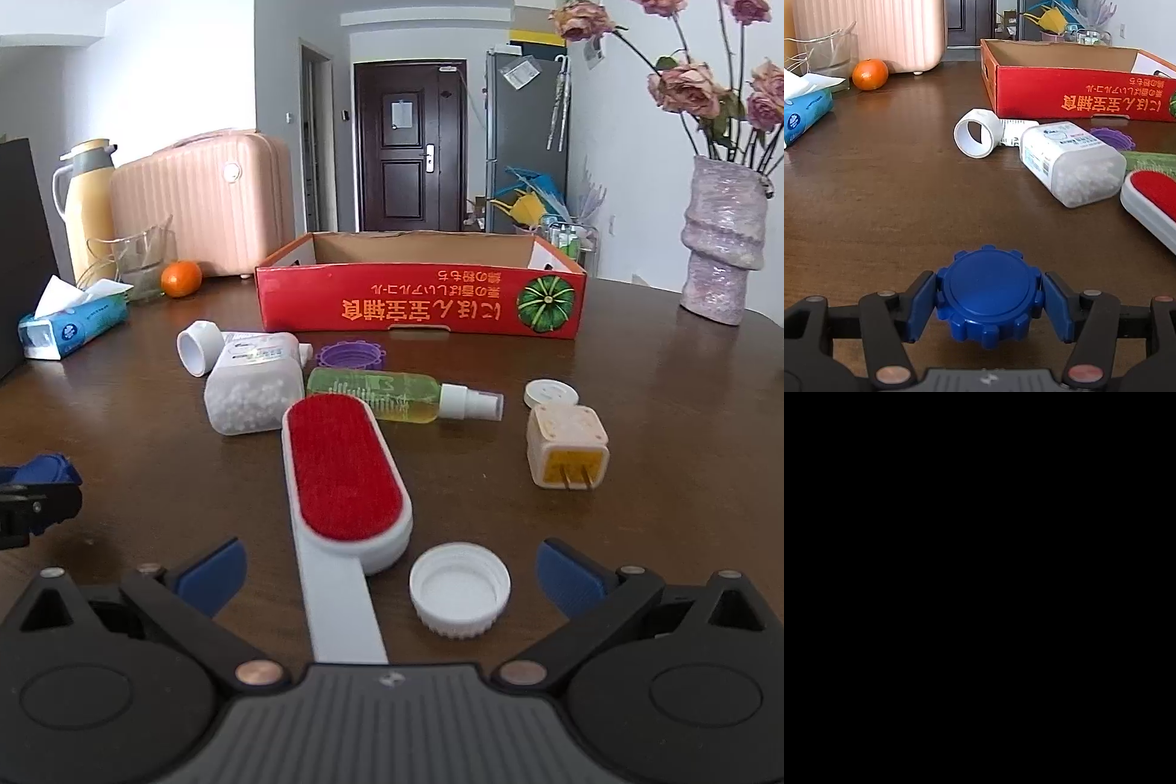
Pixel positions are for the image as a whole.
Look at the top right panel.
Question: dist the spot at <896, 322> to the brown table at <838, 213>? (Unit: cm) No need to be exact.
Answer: approximately 20 centimeters

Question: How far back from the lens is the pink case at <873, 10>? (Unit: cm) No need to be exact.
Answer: approximately 51 centimeters

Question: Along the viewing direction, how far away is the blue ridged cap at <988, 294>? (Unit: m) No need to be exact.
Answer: approximately 0.14 meters

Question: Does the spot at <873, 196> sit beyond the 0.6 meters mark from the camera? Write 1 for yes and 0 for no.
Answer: 0

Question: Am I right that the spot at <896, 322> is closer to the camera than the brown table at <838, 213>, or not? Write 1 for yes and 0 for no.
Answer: 1

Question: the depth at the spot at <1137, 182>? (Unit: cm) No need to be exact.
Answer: approximately 25 centimeters

